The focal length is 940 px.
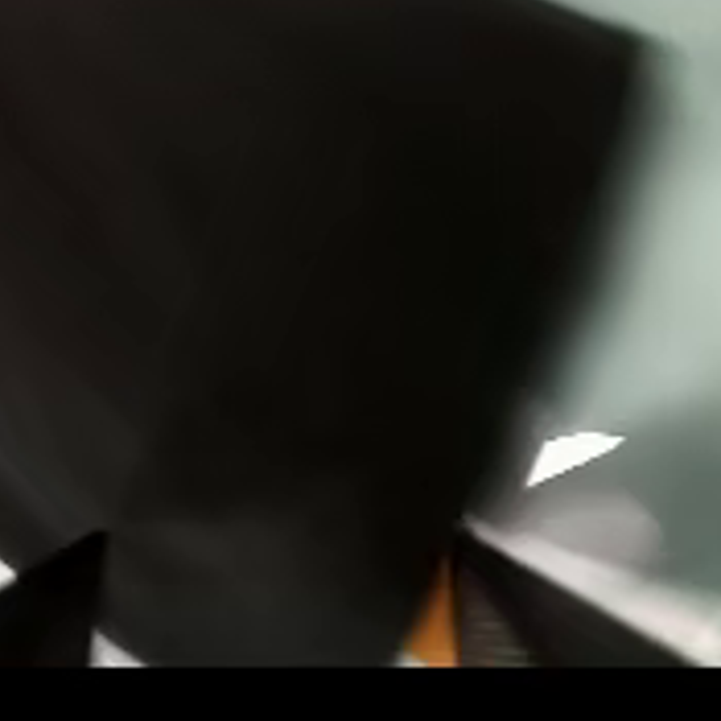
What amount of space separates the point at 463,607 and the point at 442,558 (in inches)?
0.41

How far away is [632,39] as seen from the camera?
12.0 cm

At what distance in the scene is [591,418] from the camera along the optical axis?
0.495 feet

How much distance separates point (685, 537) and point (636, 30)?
7.7cm

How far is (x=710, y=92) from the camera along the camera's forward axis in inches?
4.60

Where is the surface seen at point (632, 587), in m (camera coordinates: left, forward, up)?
(-0.046, 0.164, -0.038)

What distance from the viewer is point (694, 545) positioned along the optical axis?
5.98 inches

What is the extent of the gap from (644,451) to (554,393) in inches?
0.63

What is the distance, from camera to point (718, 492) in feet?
0.472

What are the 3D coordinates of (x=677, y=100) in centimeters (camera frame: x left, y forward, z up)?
(-3.8, 12.0, 3.2)

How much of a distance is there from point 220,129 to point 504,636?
99 mm

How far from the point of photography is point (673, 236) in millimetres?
129

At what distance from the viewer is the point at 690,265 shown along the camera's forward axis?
5.07 inches

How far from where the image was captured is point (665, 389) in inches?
5.55

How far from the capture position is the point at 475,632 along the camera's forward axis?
178 millimetres

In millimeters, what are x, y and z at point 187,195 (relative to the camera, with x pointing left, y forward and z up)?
(32, 171, 30)

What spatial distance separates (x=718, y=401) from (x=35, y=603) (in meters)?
0.108

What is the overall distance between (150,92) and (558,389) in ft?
0.285
